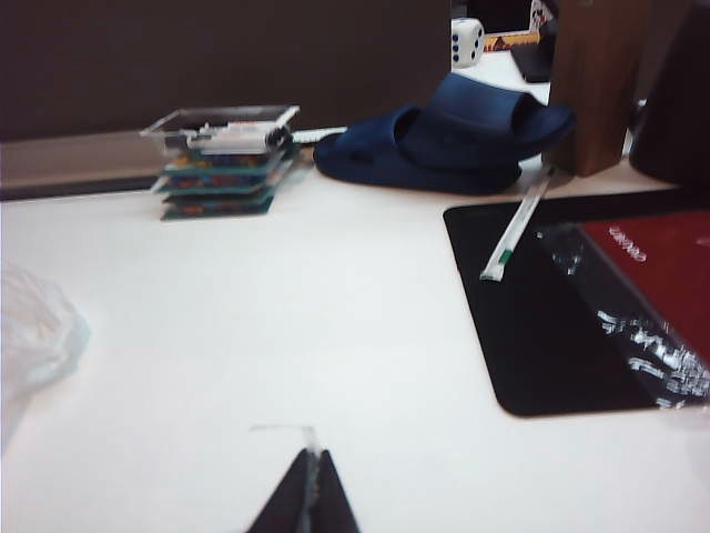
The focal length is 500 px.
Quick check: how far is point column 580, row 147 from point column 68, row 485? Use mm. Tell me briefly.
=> Straight line: 571 mm.
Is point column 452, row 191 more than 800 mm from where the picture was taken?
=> nope
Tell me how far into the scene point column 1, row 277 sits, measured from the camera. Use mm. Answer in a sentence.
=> Its depth is about 441 mm.
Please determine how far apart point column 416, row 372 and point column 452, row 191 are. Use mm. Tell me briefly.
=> Roughly 286 mm in a straight line.
